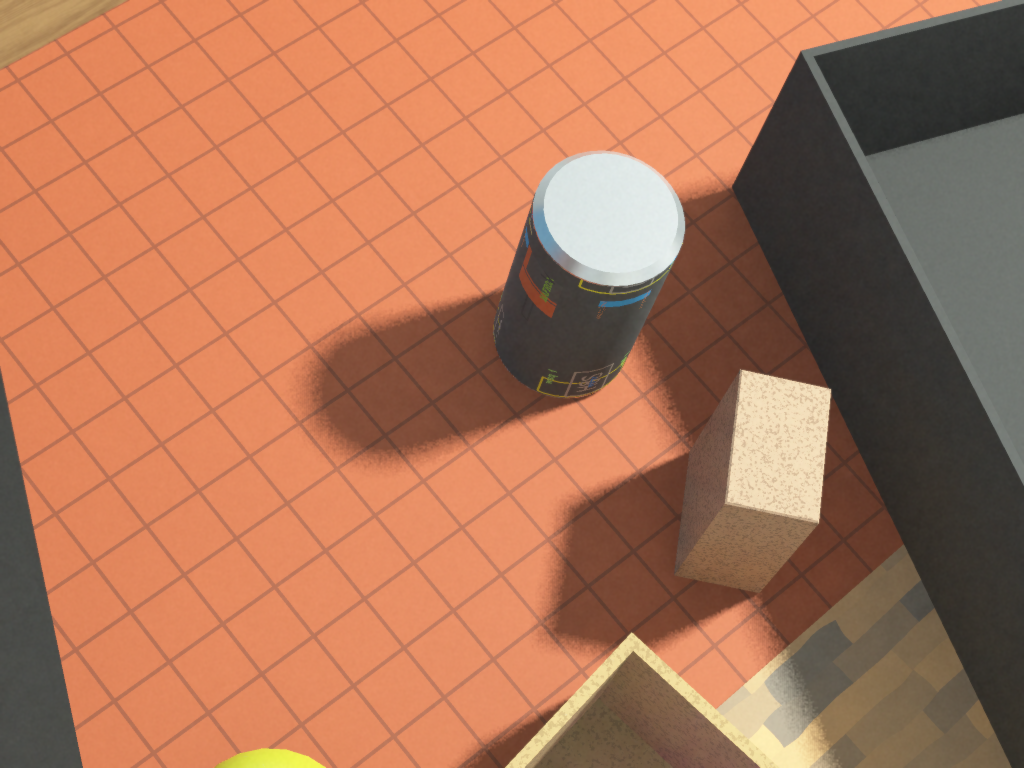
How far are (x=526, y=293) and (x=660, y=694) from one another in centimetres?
18.4

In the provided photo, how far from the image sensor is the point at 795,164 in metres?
0.883

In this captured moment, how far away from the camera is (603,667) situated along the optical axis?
29.88 inches

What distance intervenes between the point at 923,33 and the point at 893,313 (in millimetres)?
137

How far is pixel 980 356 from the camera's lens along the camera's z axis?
932 mm

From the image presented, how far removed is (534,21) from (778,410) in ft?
0.943

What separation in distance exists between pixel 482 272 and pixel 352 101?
0.113 meters

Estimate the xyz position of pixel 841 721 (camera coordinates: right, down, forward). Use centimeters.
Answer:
(14.8, 15.1, 84.3)

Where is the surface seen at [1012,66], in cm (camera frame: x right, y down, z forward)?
(25.0, -15.9, 93.9)

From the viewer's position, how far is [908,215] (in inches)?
37.82

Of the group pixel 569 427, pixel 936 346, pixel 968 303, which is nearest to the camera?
pixel 936 346

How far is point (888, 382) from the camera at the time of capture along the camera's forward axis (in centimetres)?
85.6

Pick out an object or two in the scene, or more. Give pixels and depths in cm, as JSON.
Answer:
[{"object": "can", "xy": [586, 272], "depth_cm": 78.3}]

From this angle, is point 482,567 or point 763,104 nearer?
point 482,567

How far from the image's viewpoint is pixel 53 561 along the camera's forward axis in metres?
0.819

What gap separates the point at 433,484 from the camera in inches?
33.94

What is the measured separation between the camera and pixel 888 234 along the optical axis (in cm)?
81.9

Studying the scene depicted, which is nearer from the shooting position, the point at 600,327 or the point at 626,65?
the point at 600,327
